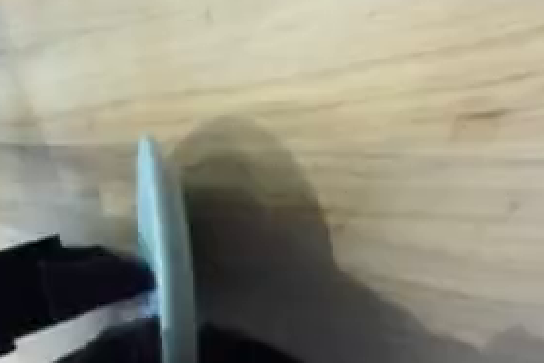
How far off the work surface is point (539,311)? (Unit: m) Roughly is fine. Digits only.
0.00
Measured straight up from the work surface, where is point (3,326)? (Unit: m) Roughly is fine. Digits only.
0.06
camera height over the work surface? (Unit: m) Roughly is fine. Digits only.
0.14
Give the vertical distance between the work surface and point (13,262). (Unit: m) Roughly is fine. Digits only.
0.05
